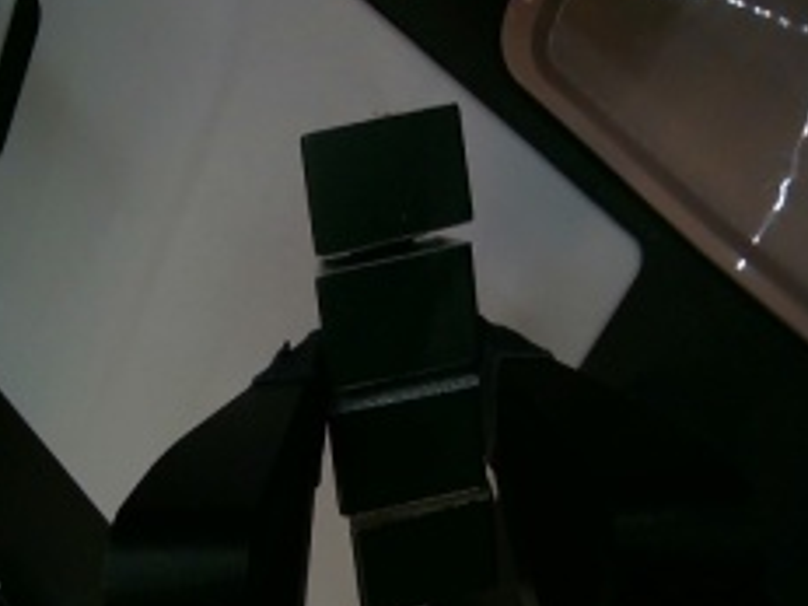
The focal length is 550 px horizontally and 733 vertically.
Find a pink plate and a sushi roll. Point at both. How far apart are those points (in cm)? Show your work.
Pink plate: pixel (701, 57), depth: about 22.2 cm
Sushi roll: pixel (386, 225), depth: about 12.0 cm
Offset in the image plane: about 14.5 cm
Depth offset = 22.2 - 12.0 = 10.2 cm
Total distance = sqrt(offset in the image plane^2 + depth offset^2) = sqrt(14.5^2 + 10.2^2) = 17.7 cm
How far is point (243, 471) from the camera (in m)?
0.082
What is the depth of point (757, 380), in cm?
22.4
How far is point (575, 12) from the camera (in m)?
0.236
